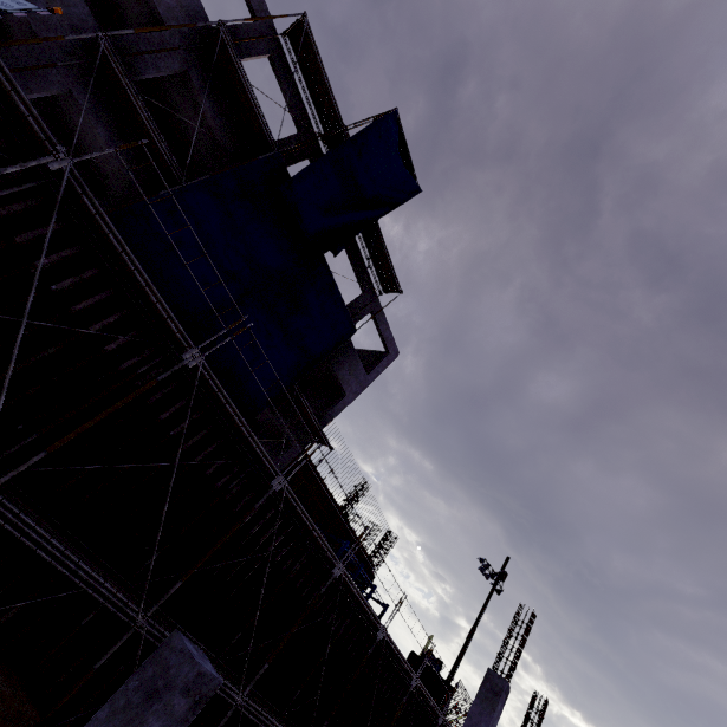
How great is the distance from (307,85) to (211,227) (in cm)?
886

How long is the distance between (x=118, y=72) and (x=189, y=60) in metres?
3.84

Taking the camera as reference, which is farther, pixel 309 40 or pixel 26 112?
pixel 309 40

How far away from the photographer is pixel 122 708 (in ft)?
13.4

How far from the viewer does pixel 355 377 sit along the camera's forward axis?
20642 mm

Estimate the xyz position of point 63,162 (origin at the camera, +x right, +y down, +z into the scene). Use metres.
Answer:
(-5.01, -3.36, 6.37)

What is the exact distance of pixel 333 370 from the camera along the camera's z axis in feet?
64.3

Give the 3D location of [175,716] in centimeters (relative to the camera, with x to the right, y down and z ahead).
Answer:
(-206, 387, 414)

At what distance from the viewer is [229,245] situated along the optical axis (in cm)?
1340

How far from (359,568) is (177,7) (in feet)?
76.9

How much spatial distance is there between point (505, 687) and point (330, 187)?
60.0 ft

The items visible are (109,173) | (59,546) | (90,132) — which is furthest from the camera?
(109,173)

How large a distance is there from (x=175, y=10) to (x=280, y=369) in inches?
512

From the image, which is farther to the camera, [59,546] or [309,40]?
[309,40]

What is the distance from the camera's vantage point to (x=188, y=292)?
41.3ft

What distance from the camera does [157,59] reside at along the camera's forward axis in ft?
42.5

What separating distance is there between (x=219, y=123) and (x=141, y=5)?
465cm

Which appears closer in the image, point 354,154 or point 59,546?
point 59,546

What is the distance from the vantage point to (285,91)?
1637cm

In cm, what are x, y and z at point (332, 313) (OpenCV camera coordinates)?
(-139, -225, 1692)

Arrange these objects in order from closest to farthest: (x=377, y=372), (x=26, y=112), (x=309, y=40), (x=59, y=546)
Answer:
(x=26, y=112) < (x=59, y=546) < (x=309, y=40) < (x=377, y=372)

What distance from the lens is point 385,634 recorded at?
13.6m

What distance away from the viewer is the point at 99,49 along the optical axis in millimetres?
10509
